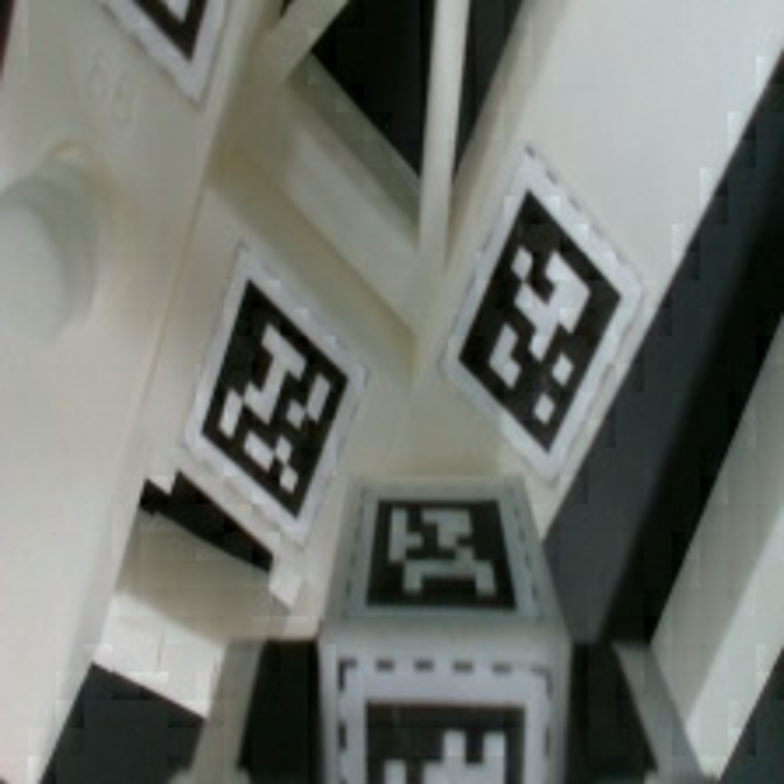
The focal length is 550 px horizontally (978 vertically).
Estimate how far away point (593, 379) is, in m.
0.099
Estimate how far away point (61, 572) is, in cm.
11.0
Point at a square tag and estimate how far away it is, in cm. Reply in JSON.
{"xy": [547, 309], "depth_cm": 9.7}
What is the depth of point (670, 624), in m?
0.224
